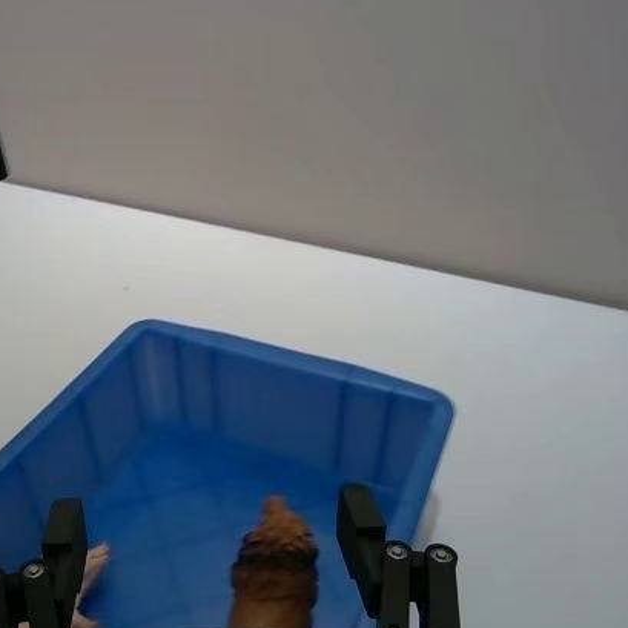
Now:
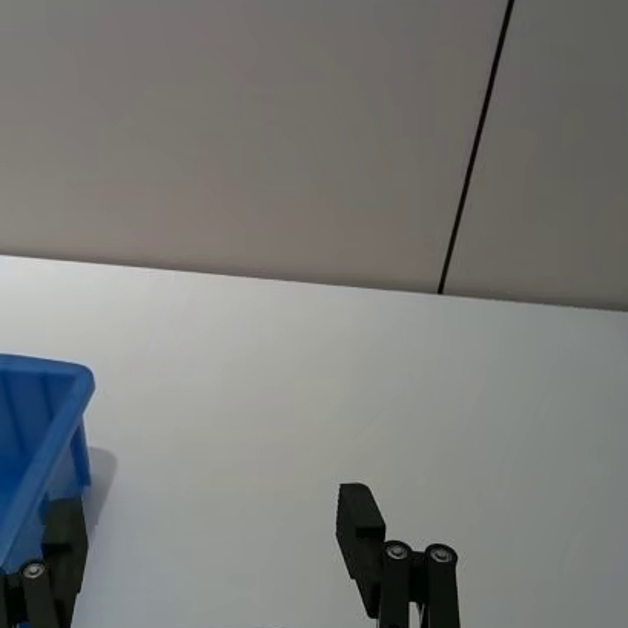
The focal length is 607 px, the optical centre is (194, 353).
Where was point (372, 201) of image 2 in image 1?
out of view
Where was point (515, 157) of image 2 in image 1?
out of view
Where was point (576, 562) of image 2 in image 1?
out of view
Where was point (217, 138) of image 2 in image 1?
[589, 131]
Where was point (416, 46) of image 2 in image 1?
out of view
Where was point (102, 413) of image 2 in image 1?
hidden
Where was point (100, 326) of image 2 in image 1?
[407, 332]
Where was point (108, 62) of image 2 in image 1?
[470, 34]
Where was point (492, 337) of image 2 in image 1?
out of view
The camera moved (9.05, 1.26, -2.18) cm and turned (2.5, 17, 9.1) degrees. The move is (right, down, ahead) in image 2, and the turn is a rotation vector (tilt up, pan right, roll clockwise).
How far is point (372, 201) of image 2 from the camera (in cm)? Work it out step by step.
In image 1: out of view, so can't triangulate
Depth by eye: about 48.2 cm
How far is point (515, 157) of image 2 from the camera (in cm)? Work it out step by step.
In image 1: out of view, so can't triangulate
Depth by eye: about 44.0 cm
